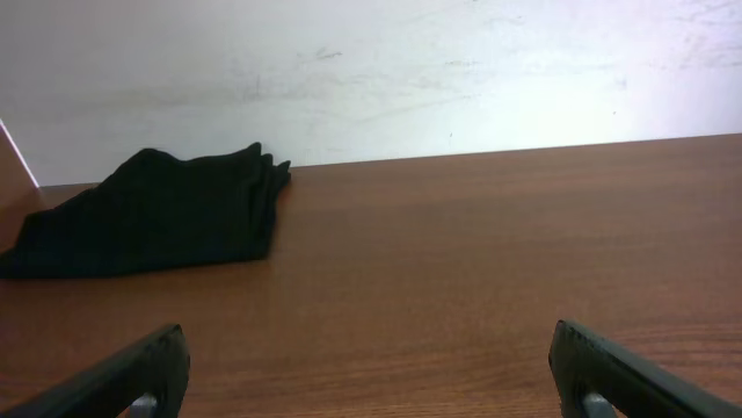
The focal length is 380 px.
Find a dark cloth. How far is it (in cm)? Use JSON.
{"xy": [176, 214], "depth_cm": 47.1}
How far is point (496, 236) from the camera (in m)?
0.42
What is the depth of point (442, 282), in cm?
36.4
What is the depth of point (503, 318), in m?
0.32
